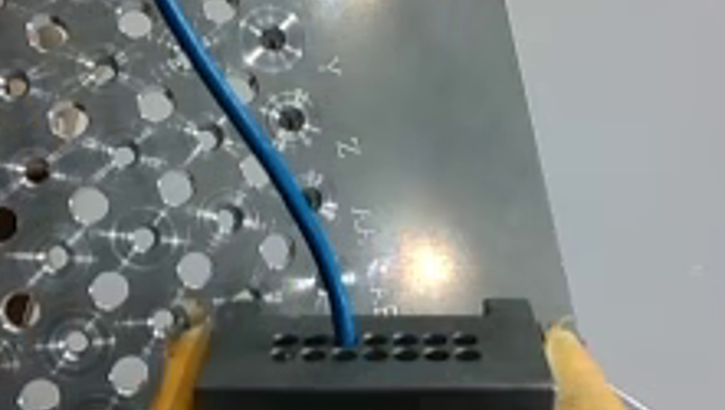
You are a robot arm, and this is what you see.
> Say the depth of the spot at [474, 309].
24.9 cm
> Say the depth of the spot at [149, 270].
22.9 cm
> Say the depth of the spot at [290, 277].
23.7 cm
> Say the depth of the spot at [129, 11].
23.3 cm
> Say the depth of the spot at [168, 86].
23.2 cm
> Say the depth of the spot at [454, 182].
24.9 cm
